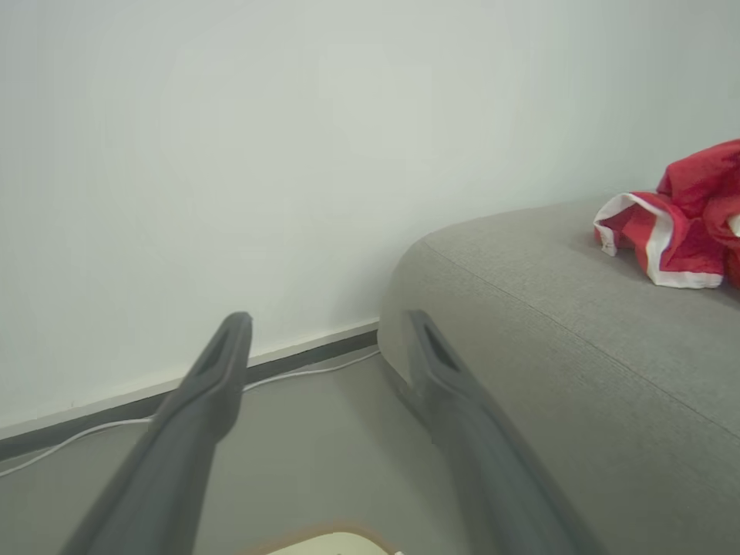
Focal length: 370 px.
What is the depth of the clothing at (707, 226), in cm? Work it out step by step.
Actual span ≈ 16.5 cm
Endpoints: (689, 288), (733, 140)
Apparent span = √((733 - 689)² + (288 - 140)²) = 154 px
Depth = focal length × actual span / apparent span = 370 × 16.5 / 154 = 39.6 cm
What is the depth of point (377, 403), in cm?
76.1
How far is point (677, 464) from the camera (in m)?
0.318
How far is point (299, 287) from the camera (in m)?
0.732
